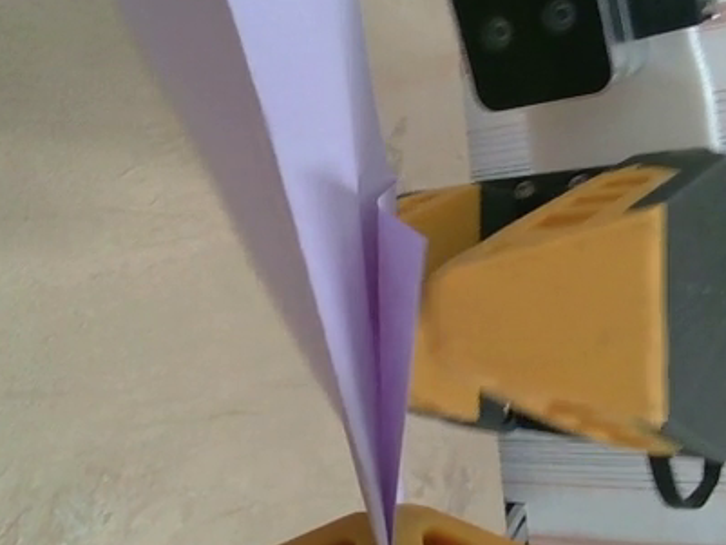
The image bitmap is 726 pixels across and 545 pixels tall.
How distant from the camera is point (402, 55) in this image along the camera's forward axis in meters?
0.545

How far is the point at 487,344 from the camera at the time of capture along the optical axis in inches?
4.18

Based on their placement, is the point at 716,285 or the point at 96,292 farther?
the point at 96,292

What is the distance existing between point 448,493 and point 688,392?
475 millimetres

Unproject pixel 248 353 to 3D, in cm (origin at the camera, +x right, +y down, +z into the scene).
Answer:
(-5.5, 3.9, 34.1)

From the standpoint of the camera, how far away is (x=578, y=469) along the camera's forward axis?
2.380 ft

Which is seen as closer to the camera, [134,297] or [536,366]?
[536,366]

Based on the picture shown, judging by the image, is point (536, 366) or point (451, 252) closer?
point (536, 366)

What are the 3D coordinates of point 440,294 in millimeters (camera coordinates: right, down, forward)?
(12, 3, 106)

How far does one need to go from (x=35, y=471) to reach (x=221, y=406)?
9.9 centimetres

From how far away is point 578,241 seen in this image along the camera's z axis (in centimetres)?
10.6

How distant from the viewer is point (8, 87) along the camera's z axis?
23.3cm

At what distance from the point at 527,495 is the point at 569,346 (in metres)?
0.701

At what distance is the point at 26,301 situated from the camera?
0.767 feet

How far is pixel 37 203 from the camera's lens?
24.0 cm

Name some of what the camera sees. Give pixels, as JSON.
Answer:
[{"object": "paper", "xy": [279, 86]}]

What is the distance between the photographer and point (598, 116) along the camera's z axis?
0.176 meters

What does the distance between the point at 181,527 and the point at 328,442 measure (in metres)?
0.125
